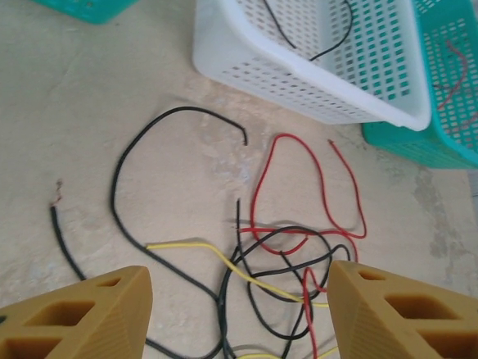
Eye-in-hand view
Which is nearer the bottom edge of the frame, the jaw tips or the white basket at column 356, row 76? the jaw tips
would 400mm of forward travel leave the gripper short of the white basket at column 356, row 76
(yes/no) no
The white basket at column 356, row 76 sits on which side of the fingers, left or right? right
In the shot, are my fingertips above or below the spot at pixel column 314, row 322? above
